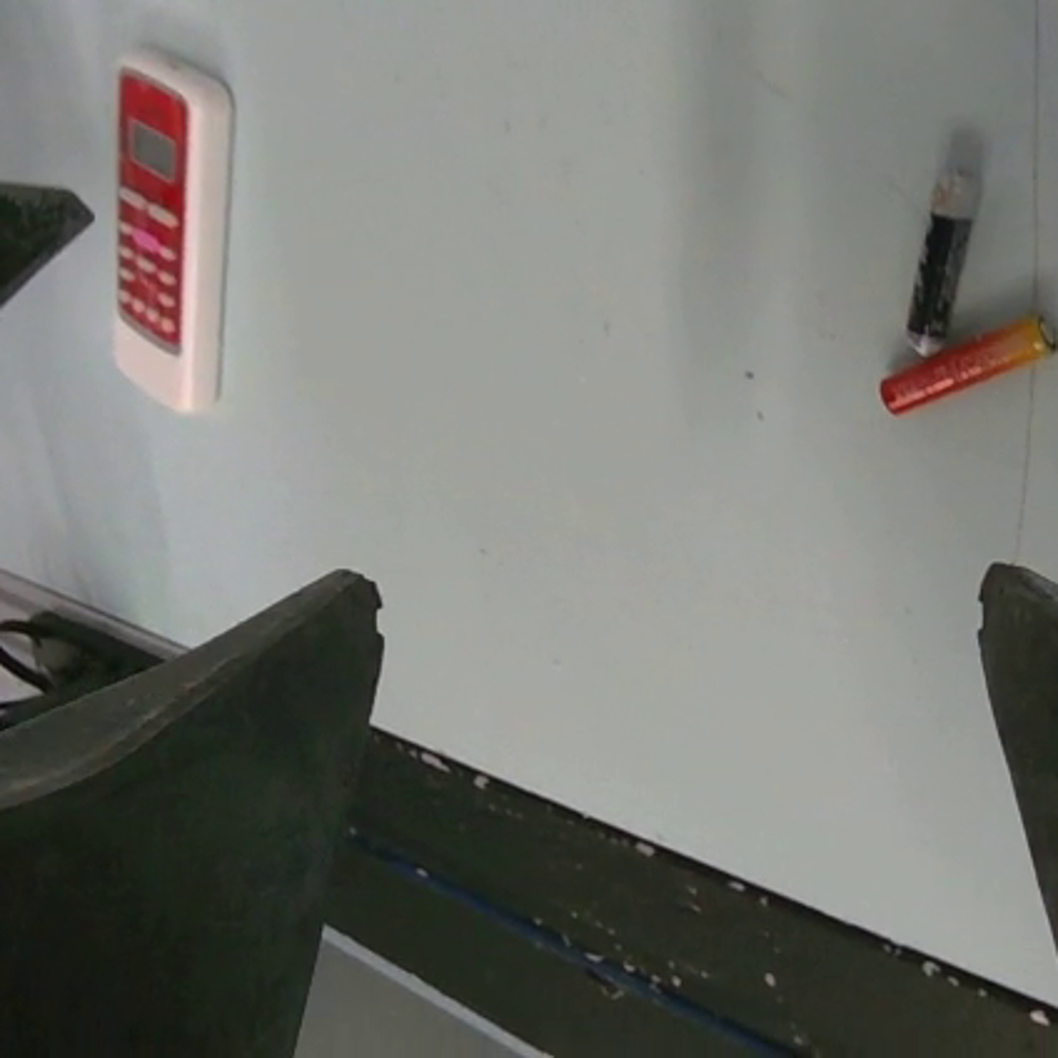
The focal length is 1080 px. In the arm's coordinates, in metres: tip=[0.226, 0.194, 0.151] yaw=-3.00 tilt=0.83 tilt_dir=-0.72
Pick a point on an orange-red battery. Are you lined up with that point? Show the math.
Orange-red battery: at (1006, 348)
Where the gripper would land, going straight down: (1013, 402)
Error right in the image ~ 0.001 m
Error up in the image ~ 0.015 m
Image right, in the arm's axes = (cos(yaw), sin(yaw)) = (cos(-3.00), sin(-3.00)) = (-0.990, -0.141)
Image up, in the arm's axes = (-sin(yaw), cos(yaw)) = (0.141, -0.990)
Move = error right * image right + error up * image up = 0.001 * (-0.990, -0.141) + 0.015 * (0.141, -0.990) = (0.001, -0.015) m
Target = tip + move = (0.226, 0.194) + (0.001, -0.015) = (0.227, 0.179) m
Length of the move = sqrt(0.001**2 + (-0.015)**2) = 0.015 m
Lined up (within 0.02 m)? 0.015 < 0.02, so yes
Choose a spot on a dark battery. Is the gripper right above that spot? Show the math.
Dark battery: at (956, 195)
Where the gripper would land, going straight down: (1013, 402)
Error right in the image ~ -0.014 m
Error up in the image ~ 0.048 m
Image right, in the arm's axes = (cos(yaw), sin(yaw)) = (cos(-3.00), sin(-3.00)) = (-0.990, -0.141)
Image up, in the arm's axes = (-sin(yaw), cos(yaw)) = (0.141, -0.990)
Move = error right * image right + error up * image up = -0.014 * (-0.990, -0.141) + 0.048 * (0.141, -0.990) = (0.021, -0.046) m
Target = tip + move = (0.226, 0.194) + (0.021, -0.046) = (0.247, 0.148) m
Length of the move = sqrt(0.021**2 + (-0.046)**2) = 0.051 m
Lined up (within 0.02 m)? 0.051 >= 0.02, so no
